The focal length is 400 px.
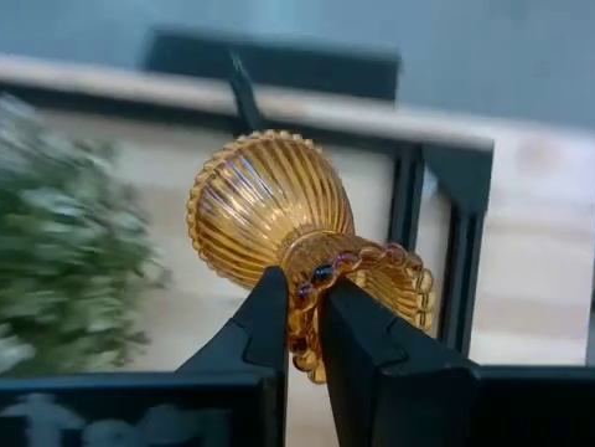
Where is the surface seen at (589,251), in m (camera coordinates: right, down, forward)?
(0.262, 0.025, 0.376)

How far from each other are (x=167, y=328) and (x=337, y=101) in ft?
0.840

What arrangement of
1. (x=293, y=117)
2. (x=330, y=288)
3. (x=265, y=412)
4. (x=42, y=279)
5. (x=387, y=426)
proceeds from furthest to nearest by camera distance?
(x=293, y=117) > (x=42, y=279) > (x=330, y=288) > (x=387, y=426) > (x=265, y=412)

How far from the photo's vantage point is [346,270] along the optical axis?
10.6 cm

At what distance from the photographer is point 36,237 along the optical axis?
0.822 ft

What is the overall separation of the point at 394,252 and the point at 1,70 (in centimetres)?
40.0

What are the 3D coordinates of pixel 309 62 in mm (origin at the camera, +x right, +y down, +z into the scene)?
(10, -151, 381)

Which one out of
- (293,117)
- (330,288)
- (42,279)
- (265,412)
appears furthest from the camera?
(293,117)

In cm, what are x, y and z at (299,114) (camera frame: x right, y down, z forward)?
(0.1, -9.8, 36.4)

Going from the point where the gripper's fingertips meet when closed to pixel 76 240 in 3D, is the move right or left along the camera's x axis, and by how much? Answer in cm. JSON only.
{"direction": "left", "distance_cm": 15.1}

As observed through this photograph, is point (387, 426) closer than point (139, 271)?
Yes

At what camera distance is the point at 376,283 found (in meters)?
0.116

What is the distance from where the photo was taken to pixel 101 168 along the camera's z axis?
0.274 m

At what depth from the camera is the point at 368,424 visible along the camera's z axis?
71mm

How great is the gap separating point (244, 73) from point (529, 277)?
31.5cm

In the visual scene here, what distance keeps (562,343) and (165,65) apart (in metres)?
0.438

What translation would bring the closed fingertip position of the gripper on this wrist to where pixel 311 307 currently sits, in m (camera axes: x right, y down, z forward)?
(0.000, 0.002, -0.009)

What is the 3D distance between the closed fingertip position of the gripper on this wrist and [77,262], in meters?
0.213

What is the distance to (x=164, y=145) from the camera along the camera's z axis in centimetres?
36.1

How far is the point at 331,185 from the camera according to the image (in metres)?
0.157

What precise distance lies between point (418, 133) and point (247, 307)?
32.5 centimetres

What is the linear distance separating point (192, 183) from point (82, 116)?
119 mm

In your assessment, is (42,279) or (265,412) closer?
(265,412)

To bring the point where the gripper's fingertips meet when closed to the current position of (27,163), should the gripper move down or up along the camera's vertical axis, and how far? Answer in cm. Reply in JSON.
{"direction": "up", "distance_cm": 6.0}

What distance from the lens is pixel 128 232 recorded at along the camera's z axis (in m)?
0.275

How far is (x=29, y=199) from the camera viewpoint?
25.5cm

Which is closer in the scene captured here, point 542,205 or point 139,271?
point 139,271
